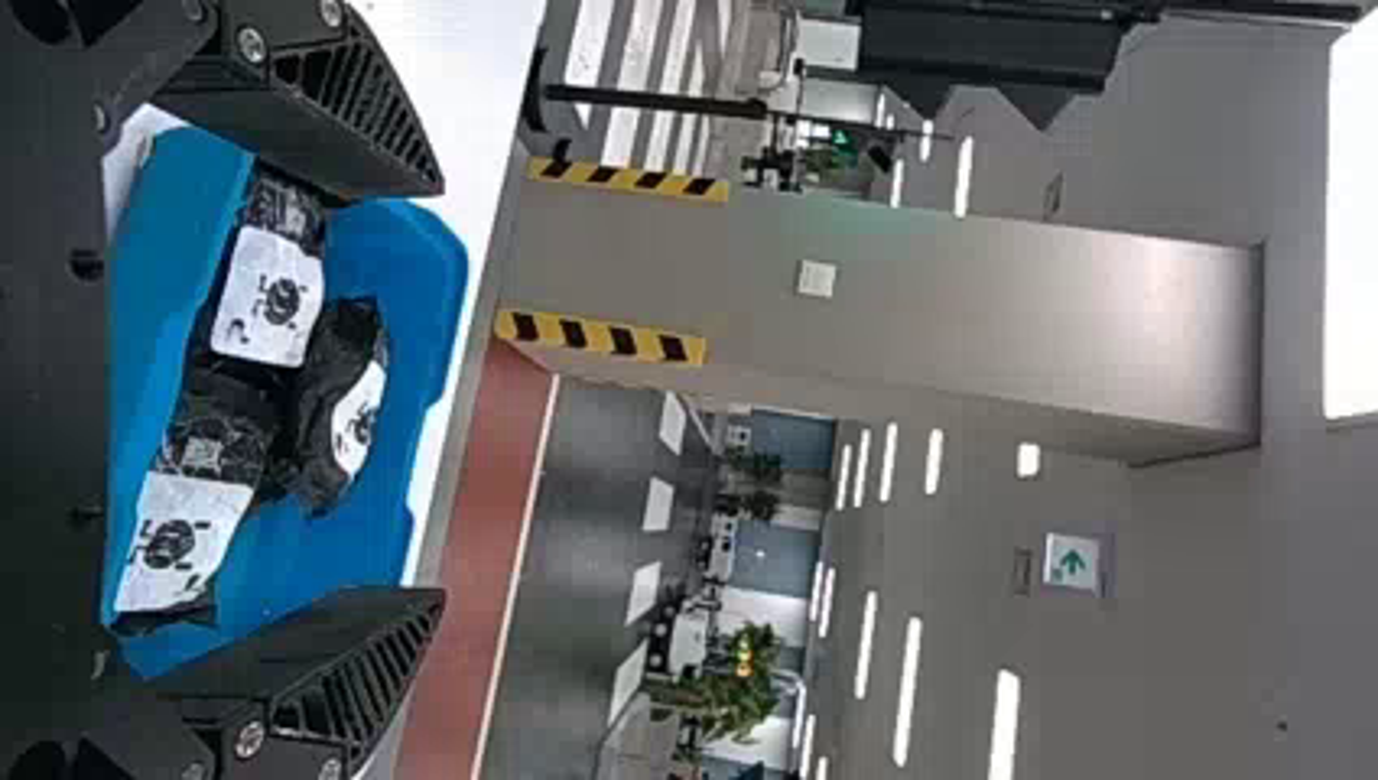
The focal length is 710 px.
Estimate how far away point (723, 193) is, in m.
2.694
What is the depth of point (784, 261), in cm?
260.9
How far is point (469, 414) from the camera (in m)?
2.638
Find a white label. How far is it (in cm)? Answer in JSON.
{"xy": [274, 284], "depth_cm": 36.9}
